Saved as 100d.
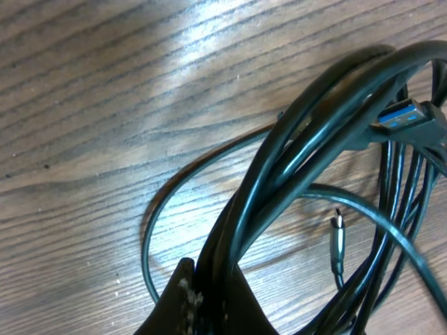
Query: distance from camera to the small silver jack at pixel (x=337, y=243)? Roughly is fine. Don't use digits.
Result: Eight inches
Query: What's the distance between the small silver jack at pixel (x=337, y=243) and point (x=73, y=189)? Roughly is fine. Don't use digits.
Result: Seven inches
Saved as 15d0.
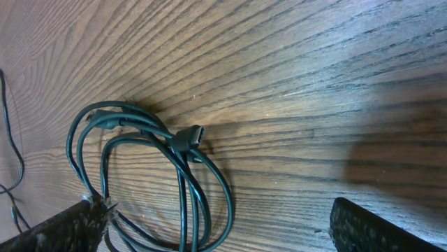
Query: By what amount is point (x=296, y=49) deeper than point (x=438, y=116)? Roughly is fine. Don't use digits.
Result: One inch
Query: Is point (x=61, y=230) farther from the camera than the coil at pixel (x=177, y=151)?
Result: No
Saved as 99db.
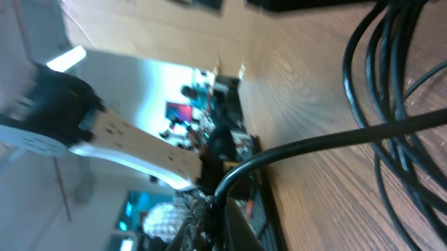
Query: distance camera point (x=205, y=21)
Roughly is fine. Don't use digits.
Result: Thirty-three inches
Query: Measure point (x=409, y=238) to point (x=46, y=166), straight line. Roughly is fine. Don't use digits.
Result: One hundred sixty-nine inches
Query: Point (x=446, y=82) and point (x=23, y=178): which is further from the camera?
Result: Point (x=23, y=178)
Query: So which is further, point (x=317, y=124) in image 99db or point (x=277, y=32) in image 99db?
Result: Point (x=277, y=32) in image 99db
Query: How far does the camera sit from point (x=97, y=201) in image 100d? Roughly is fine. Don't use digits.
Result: Six inches
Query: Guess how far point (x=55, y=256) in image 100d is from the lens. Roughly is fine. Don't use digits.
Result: Six inches
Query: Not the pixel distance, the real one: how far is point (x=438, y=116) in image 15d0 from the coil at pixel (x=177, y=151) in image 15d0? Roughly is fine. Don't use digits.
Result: Five inches
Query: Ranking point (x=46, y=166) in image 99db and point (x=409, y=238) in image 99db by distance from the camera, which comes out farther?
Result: Point (x=46, y=166) in image 99db
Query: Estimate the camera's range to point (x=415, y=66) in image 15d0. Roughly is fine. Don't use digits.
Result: Three inches
